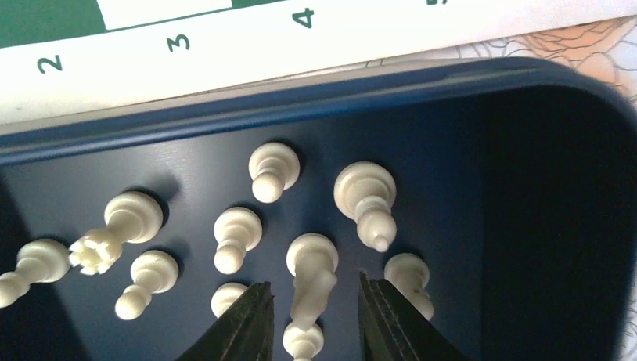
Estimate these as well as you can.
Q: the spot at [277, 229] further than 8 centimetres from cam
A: yes
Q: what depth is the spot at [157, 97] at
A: about 10.2 centimetres
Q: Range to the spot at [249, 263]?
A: about 12.1 centimetres
